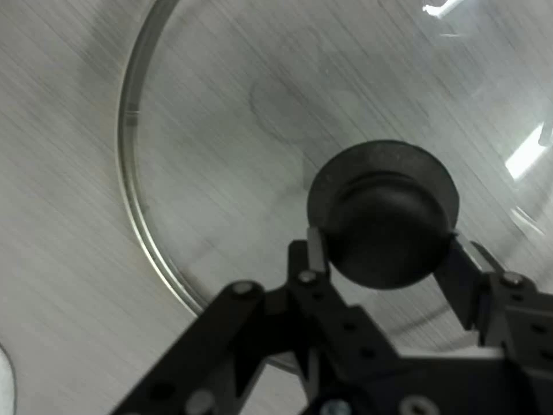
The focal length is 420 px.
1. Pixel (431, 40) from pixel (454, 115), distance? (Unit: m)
Close to 0.039 m.
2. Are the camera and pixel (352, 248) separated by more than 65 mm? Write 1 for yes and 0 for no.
1
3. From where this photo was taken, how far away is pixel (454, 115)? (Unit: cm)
Pixel (454, 115) sits about 20.7 cm away.
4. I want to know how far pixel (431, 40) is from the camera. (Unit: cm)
Pixel (431, 40) sits about 19.5 cm away.
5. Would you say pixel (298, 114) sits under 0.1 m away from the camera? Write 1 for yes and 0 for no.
0
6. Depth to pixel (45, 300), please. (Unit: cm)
The camera is 28.8 cm from pixel (45, 300).
